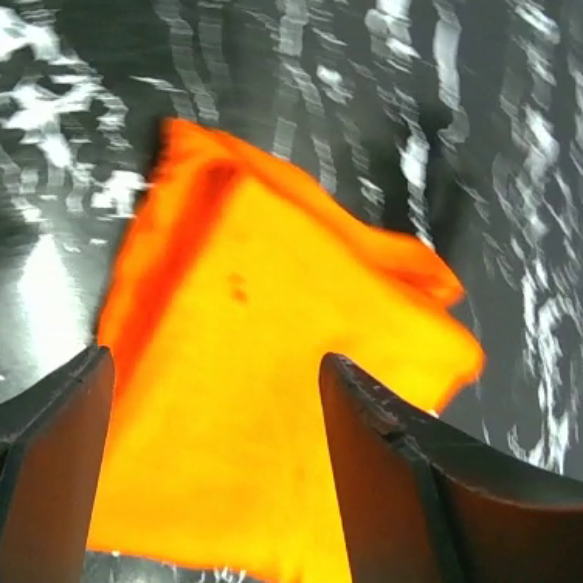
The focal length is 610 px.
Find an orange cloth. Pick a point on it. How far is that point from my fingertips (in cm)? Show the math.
Where the fingertips would meet: at (216, 366), depth ≈ 14.9 cm
Orange cloth: at (244, 278), depth ≈ 30.2 cm
Ahead = object depth - fingertip depth = 30.2 - 14.9 = 15.3 cm
Right of the fingertips ≈ 1.2 cm
Down from the fingertips ≈ -2.4 cm
Straight-line distance = √(ahead² + right² + down²) = √(15.3² + 1.2² + (-2.4)²) = 15.5 cm
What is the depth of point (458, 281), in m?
0.396
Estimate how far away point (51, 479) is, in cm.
9.7
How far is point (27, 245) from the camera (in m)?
0.278
